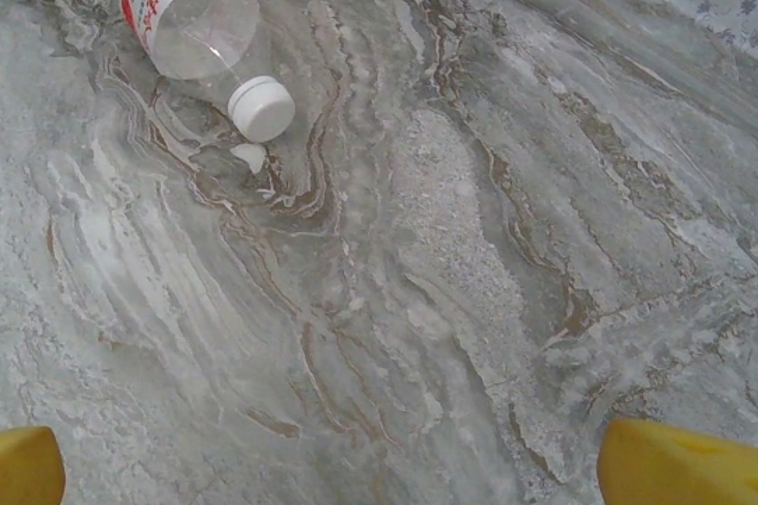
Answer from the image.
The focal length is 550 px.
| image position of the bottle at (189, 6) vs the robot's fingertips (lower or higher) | higher |
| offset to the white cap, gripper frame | left by 3 cm; up by 2 cm; forward by 20 cm |
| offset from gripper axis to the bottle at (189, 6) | left by 7 cm; up by 6 cm |
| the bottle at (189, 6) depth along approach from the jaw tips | 23 cm |
